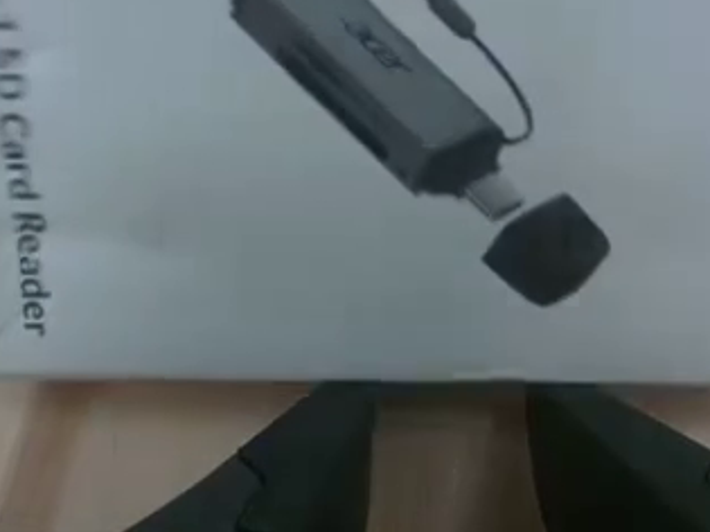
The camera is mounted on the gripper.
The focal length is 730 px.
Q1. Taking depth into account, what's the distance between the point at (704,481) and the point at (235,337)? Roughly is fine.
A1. 5 cm

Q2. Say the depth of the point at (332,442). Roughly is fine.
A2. 8 cm

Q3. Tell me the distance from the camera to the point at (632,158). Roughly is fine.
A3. 8 cm

